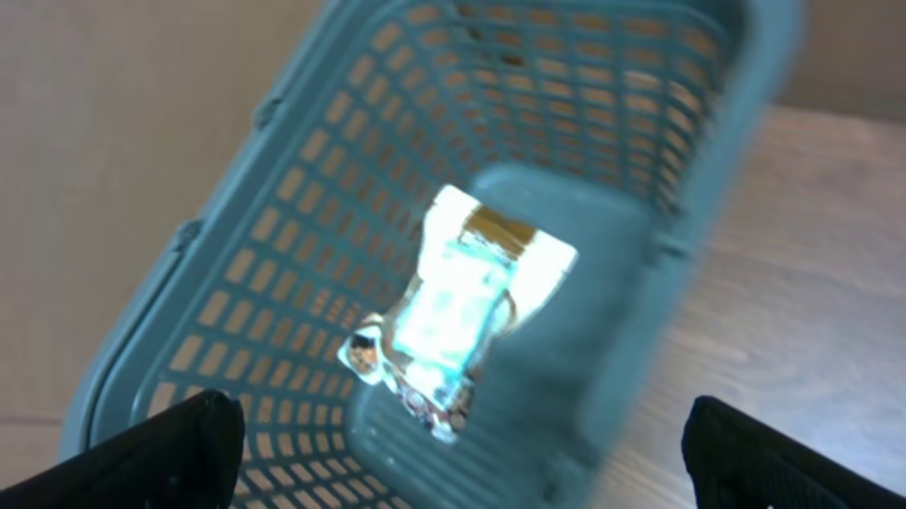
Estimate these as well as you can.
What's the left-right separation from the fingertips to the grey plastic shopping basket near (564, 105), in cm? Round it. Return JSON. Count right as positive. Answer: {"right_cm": 9}
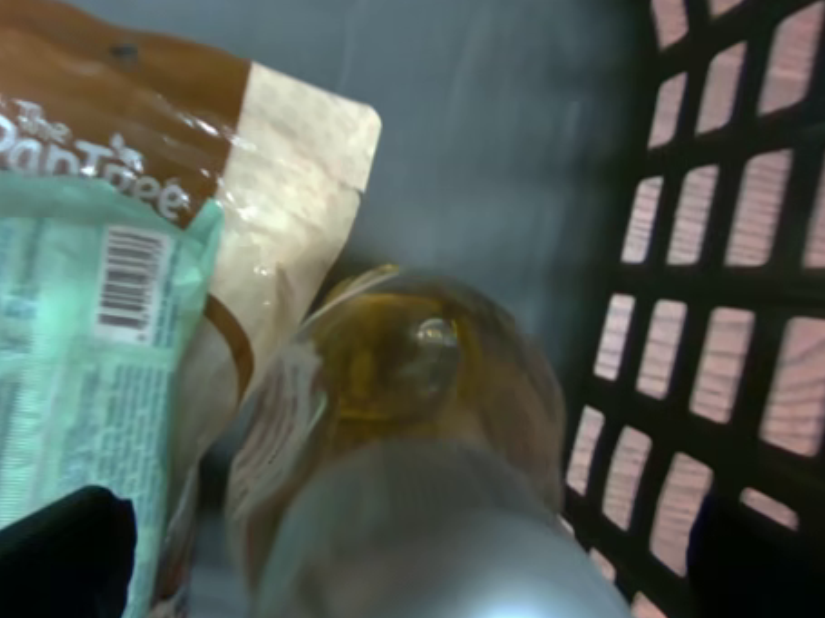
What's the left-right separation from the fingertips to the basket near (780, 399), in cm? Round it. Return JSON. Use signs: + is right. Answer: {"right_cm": 8}
